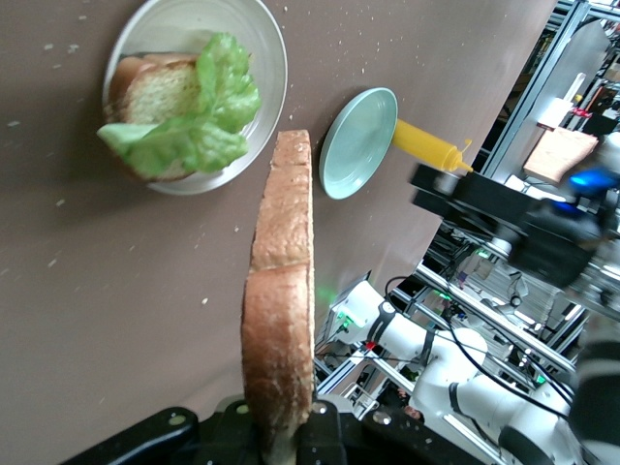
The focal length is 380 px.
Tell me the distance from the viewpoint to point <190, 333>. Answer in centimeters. ~59.4 cm
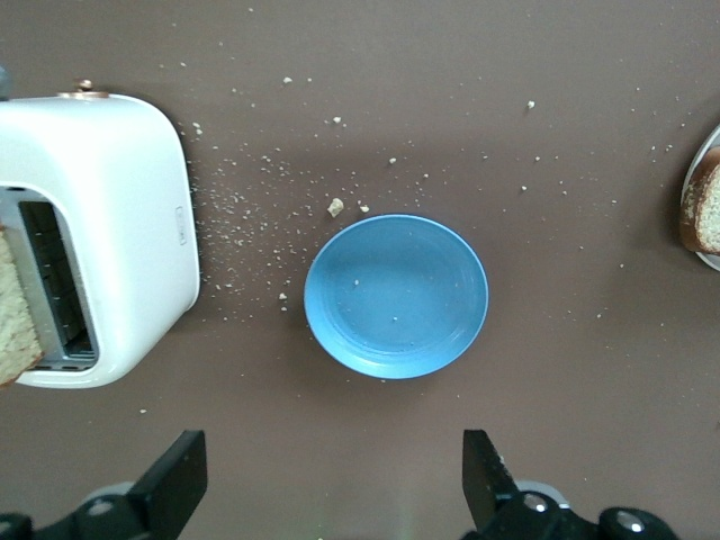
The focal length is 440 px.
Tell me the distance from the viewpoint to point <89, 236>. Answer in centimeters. ~30.2 cm
